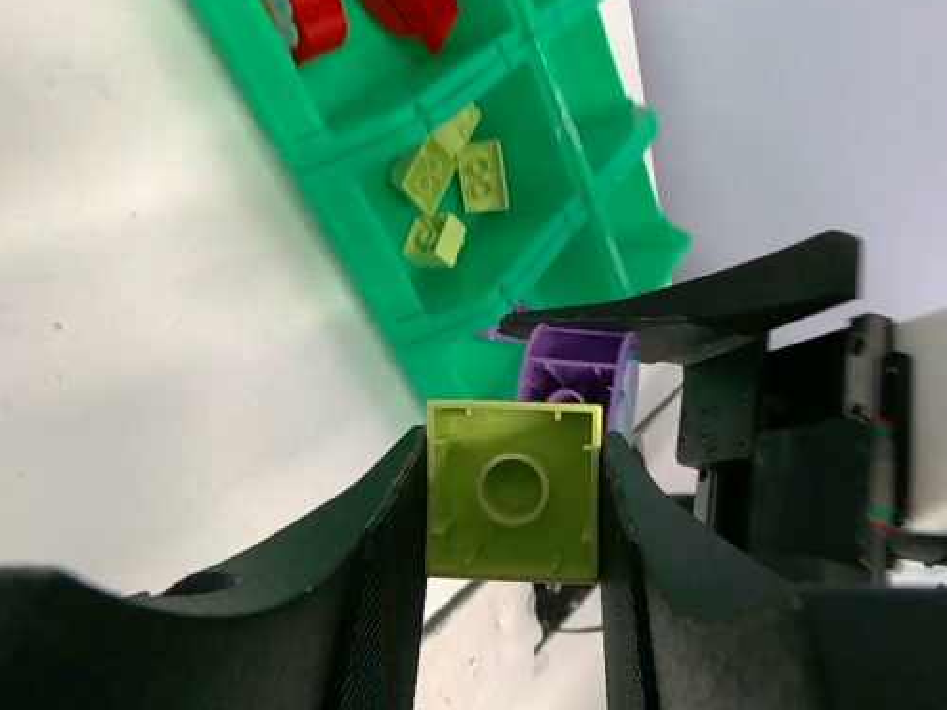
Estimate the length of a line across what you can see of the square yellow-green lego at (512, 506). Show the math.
Real size ≈ 3.2 cm
Edge pixels: (510, 580), (515, 400)
Apparent size = √((515 - 510)² + (580 - 400)²) = 180 px
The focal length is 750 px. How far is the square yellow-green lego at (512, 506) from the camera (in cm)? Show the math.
Depth = focal length × real size / apparent size = 750 × 3.2 / 180 = 13.3 cm
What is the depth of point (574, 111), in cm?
66.2
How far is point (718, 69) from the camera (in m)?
0.757
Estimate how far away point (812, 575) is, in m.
0.197
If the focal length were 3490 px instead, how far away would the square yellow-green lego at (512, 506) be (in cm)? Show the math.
Depth = focal length × real size / apparent size = 3490 × 3.2 / 180 = 62.0 cm
